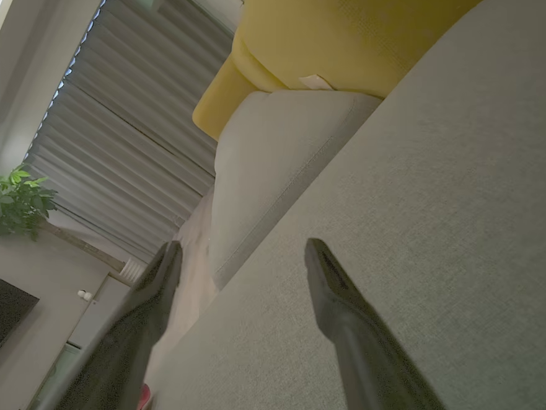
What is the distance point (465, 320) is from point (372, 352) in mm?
144

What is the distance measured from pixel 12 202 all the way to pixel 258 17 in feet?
10.396

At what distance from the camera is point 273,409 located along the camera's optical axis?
0.236 m

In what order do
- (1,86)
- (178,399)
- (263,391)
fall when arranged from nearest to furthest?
(263,391)
(178,399)
(1,86)

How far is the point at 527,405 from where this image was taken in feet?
0.449

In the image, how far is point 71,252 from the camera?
332.0 cm

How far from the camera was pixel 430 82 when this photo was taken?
367 mm

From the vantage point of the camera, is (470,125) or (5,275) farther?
(5,275)

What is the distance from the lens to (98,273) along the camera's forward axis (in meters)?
3.374

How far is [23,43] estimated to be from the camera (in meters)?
2.762

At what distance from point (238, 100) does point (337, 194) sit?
2598 mm

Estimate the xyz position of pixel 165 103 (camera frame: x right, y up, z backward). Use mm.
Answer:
(-1253, 1181, -3509)

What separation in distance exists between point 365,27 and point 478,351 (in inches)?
20.35

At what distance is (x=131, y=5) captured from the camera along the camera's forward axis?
3.162m

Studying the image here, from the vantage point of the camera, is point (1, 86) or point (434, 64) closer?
point (434, 64)

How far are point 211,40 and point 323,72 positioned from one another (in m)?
3.027

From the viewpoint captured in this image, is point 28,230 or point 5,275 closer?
point 5,275

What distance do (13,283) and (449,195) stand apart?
345.3 cm

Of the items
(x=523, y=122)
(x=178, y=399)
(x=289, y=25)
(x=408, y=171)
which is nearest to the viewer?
(x=523, y=122)

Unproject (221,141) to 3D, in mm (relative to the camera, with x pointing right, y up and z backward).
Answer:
(-372, 457, -2200)

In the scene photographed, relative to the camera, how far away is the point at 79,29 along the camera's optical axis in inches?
122.92

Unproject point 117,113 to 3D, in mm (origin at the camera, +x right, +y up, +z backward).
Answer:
(-1818, 1070, -3461)

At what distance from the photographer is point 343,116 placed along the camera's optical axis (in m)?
0.648
